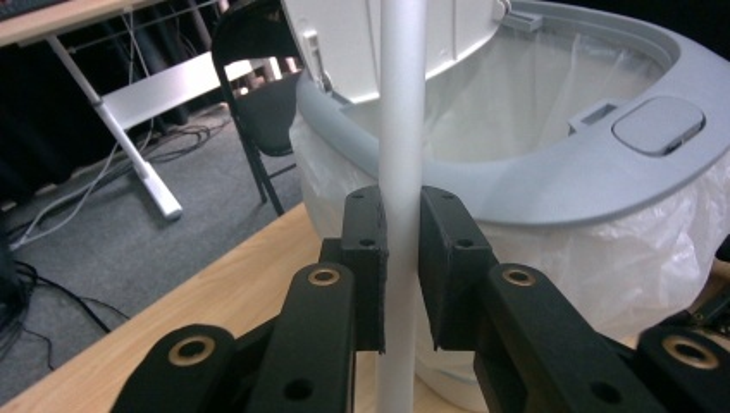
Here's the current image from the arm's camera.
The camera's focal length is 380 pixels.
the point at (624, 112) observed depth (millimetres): 148
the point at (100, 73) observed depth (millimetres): 1541
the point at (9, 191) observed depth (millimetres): 1610
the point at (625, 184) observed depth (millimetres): 129
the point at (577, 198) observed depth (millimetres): 128
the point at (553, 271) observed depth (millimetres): 140
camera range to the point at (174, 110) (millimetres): 1904
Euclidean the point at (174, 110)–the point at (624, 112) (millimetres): 2111
